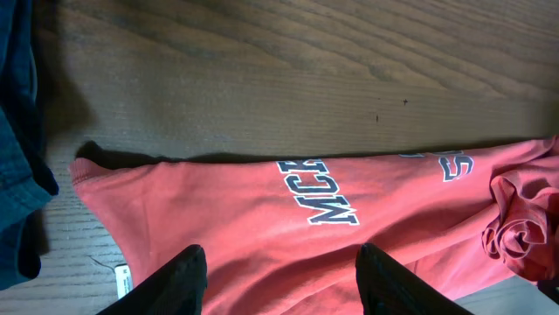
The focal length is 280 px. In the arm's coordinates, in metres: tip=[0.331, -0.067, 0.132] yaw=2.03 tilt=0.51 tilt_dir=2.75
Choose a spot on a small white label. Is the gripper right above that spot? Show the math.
Small white label: pixel (120, 269)
Spot straight below the gripper: (214, 181)
Offset right in the image ~ -0.067 m
Offset up in the image ~ -0.064 m
Image right, in the arm's axes = (cos(yaw), sin(yaw)) = (cos(2.03), sin(2.03)) = (-0.443, 0.896)
Image up, in the arm's axes = (-sin(yaw), cos(yaw)) = (-0.896, -0.443)
Move = offset right * image right + offset up * image up = -0.067 * (-0.443, 0.896) + (-0.064) * (-0.896, -0.443) = (0.087, -0.032) m
New position = tip + move = (0.331, -0.067) + (0.087, -0.032) = (0.418, -0.099) m
Length of the move = sqrt(0.087**2 + (-0.032)**2) = 0.093 m
Lined up (within 0.02 m)? 0.093 >= 0.02, so no
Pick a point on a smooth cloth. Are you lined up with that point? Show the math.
Smooth cloth: pixel (455, 209)
Spot straight below the gripper: (214, 181)
Offset right in the image ~ 0.262 m
Offset up in the image ~ -0.049 m
Image right, in the arm's axes = (cos(yaw), sin(yaw)) = (cos(2.03), sin(2.03)) = (-0.443, 0.896)
Image up, in the arm's axes = (-sin(yaw), cos(yaw)) = (-0.896, -0.443)
Move = offset right * image right + offset up * image up = 0.262 * (-0.443, 0.896) + (-0.049) * (-0.896, -0.443) = (-0.072, 0.256) m
New position = tip + move = (0.331, -0.067) + (-0.072, 0.256) = (0.259, 0.189) m
Length of the move = sqrt((-0.072)**2 + 0.256**2) = 0.266 m
Lined up (within 0.02 m)? 0.266 >= 0.02, so no
